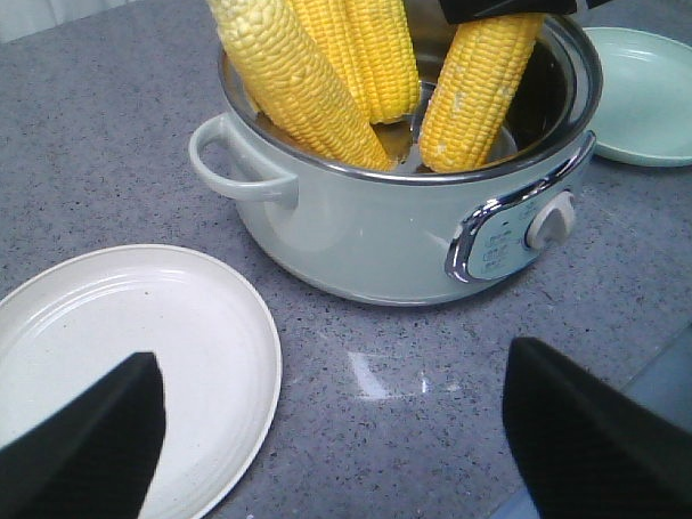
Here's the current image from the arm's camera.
Tell me the distance from the viewpoint to the spot at (302, 366). (Unit: centimetres) A rough figure will do. Digits only. Answer: 37
Need depth of the spot at (225, 281) from the camera. (Unit: centimetres) A rough figure will do. Digits only. Answer: 38
What's the camera depth reading for the spot at (530, 33) (centimetres)? A rough figure will do. Digits only. Answer: 31
Taking 5 cm as the threshold, is the spot at (84, 510) beyond it from the camera? (yes/no) Answer: Yes.
Which one's nearer, the spot at (535, 291) or the spot at (444, 175)? Answer: spot at (444, 175)
Length of the straight line joining the spot at (225, 281) and the spot at (535, 291) (centimetres)? A rough figure will do. Digits only. Answer: 22
How far is the spot at (302, 366) away from the spot at (212, 473) (centimetres)? A rough figure will do. Digits only. Answer: 9
